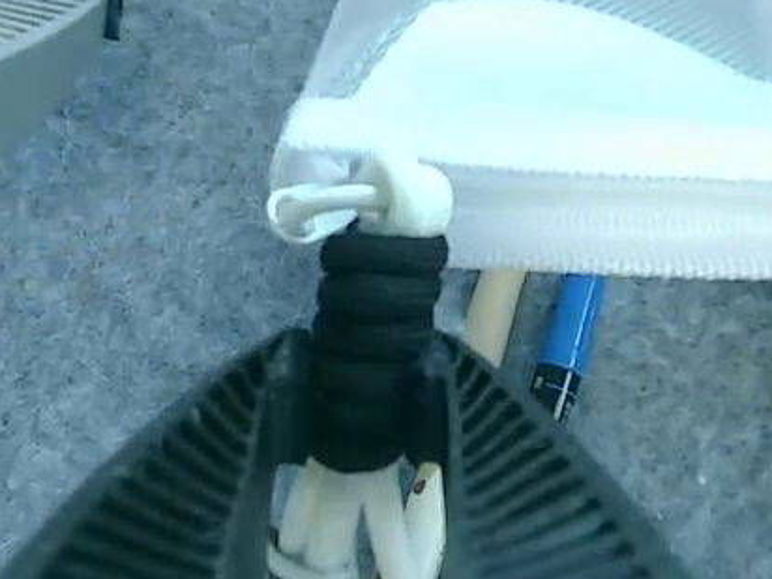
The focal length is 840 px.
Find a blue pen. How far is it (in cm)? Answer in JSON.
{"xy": [566, 340], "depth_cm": 18.6}
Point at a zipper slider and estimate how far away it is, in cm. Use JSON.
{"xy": [349, 199], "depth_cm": 12.6}
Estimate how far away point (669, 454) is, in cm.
17.8
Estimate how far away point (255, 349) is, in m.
0.119
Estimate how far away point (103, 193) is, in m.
0.241
